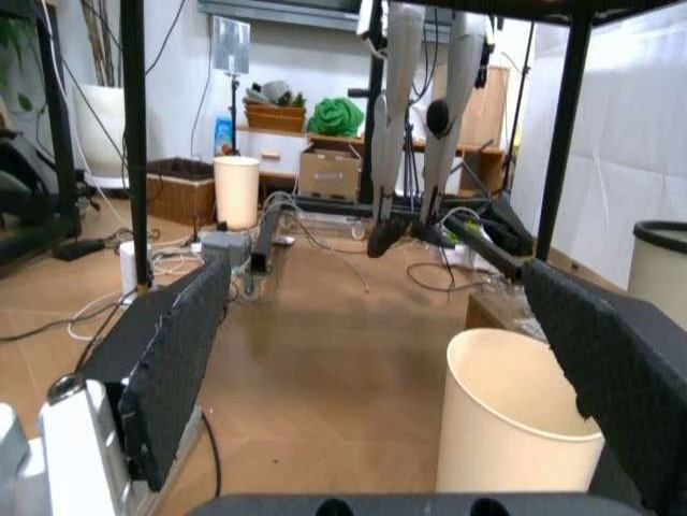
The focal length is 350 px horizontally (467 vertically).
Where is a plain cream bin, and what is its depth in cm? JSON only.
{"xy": [516, 434], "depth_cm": 43.0}
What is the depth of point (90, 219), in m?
1.797
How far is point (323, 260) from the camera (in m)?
1.633
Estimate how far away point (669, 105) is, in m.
1.287
